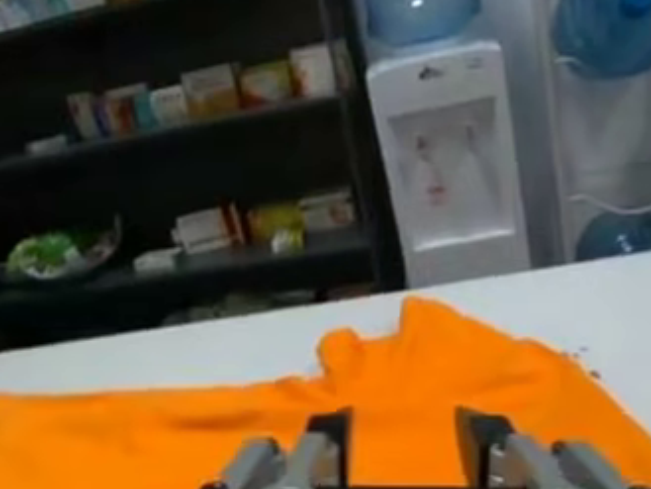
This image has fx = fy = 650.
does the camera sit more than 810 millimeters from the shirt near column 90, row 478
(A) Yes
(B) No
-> (B)
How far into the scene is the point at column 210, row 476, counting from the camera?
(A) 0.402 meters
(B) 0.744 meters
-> (A)
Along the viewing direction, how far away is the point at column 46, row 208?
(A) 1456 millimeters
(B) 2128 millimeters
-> (B)
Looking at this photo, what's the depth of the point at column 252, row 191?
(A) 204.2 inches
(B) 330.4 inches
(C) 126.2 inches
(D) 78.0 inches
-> (D)
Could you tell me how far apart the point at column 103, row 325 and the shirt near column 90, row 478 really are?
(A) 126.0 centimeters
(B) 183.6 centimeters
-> (B)
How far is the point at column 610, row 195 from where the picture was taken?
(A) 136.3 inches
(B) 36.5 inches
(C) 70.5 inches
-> (C)
